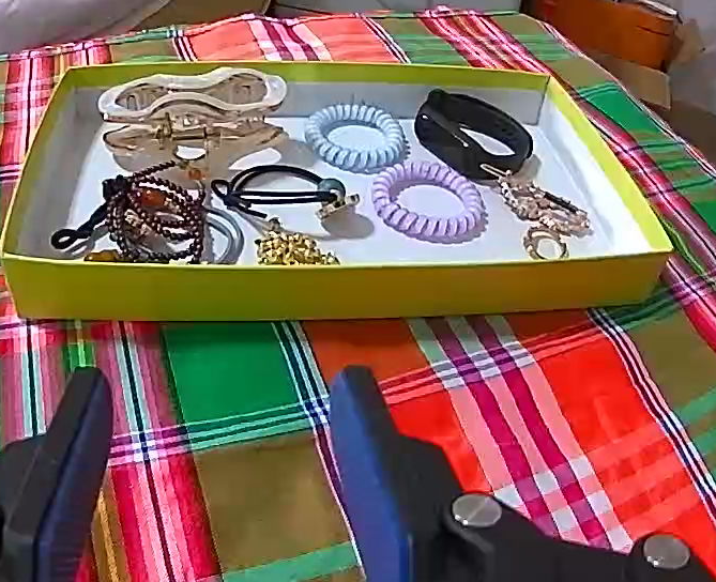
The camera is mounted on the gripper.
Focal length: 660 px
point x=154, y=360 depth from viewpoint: 0.236m.
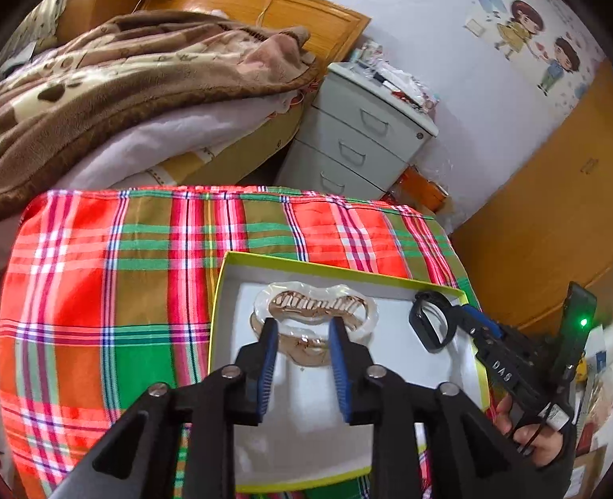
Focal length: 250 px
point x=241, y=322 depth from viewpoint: 0.165m.
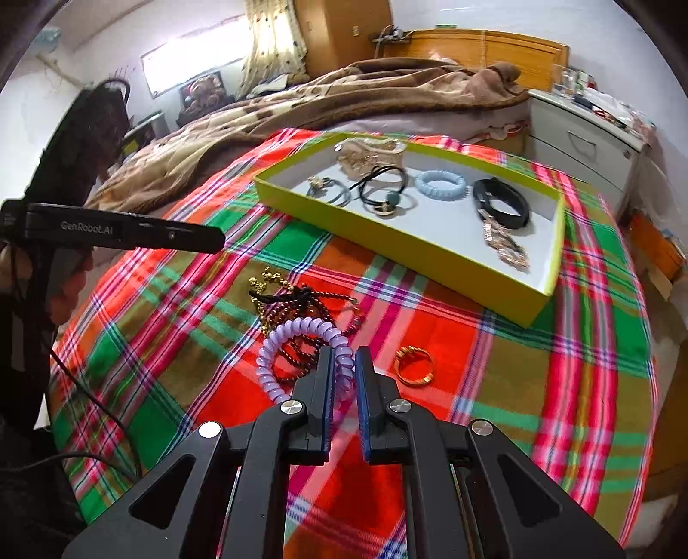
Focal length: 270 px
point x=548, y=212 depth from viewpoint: 0.192m.
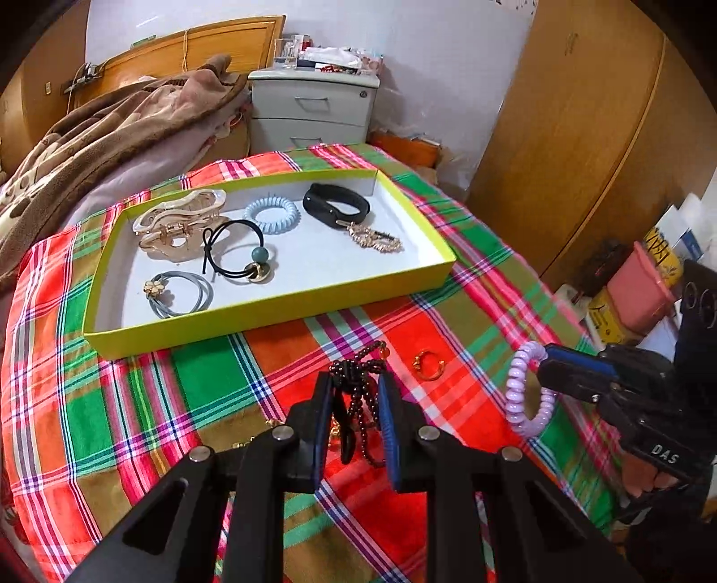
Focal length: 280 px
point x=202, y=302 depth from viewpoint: 0.178m.
